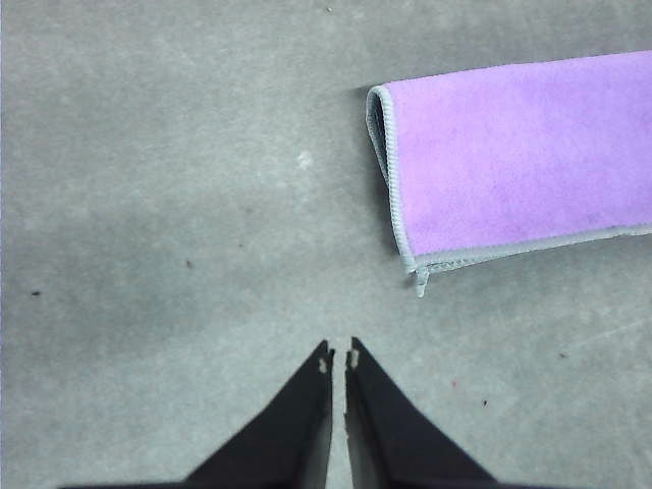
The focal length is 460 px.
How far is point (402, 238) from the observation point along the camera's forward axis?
0.830 ft

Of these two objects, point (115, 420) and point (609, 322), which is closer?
point (115, 420)

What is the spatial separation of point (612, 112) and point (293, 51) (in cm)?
20.6

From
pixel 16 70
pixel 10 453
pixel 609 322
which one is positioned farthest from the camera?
pixel 609 322

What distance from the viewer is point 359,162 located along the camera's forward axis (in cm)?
27.2

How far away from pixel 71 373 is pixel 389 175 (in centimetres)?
19.0

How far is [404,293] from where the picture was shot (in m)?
0.27

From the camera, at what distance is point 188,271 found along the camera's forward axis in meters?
0.25

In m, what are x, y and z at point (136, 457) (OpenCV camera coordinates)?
(-0.099, 0.105, 0.227)

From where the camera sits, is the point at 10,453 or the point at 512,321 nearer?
the point at 10,453

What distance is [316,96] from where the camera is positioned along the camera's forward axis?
0.27 metres

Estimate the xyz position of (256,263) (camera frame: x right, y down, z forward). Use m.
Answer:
(-0.045, 0.011, 0.253)

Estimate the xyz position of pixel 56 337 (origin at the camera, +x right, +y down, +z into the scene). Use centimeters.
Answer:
(-13.9, 4.6, 23.0)

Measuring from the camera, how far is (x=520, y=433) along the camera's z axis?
10.41 inches

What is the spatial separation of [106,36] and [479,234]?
0.23 meters

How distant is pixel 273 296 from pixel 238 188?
6.3 cm

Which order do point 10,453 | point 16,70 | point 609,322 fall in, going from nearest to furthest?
point 10,453 < point 16,70 < point 609,322

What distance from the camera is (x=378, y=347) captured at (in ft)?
0.84

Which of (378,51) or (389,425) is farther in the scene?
(378,51)

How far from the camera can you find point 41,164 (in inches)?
9.48

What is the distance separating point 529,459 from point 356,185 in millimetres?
184

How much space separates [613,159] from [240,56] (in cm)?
23.9

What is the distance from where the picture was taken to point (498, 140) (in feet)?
0.91
